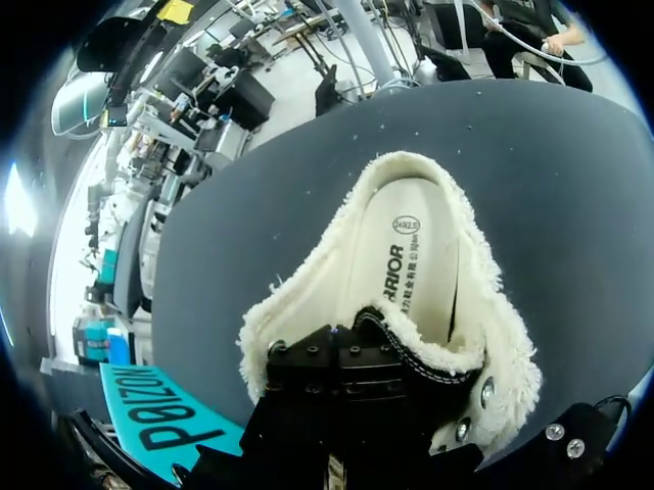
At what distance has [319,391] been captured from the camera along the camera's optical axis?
6.6 cm

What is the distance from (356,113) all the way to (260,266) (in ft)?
0.660

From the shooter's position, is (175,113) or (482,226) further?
(175,113)

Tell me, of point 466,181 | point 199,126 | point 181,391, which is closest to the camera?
point 466,181

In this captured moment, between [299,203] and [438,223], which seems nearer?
[438,223]

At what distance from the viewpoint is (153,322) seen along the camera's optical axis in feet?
1.161

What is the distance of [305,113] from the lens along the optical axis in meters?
1.489

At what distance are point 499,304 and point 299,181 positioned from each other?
207mm

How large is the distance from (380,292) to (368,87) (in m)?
1.199

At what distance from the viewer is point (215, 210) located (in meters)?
0.296

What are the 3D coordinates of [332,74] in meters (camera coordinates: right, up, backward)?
(-0.003, 0.829, -0.760)

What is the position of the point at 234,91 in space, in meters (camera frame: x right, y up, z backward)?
(-0.874, 1.418, -1.376)

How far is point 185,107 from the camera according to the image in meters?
1.397

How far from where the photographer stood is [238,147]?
5.452 feet

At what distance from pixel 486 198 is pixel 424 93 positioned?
14.5 centimetres

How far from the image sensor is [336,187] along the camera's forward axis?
194 millimetres

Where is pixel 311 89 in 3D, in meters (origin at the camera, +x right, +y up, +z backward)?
(-0.206, 1.516, -1.602)

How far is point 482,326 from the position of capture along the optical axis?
0.240 feet

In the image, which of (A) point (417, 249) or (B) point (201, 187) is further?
(B) point (201, 187)

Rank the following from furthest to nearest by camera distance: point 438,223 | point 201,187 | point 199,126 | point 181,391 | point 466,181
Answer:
point 199,126 > point 201,187 > point 181,391 > point 466,181 > point 438,223

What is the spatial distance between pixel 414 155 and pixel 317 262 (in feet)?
0.271

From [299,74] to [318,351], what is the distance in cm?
275.0

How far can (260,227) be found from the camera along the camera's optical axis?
0.753 ft
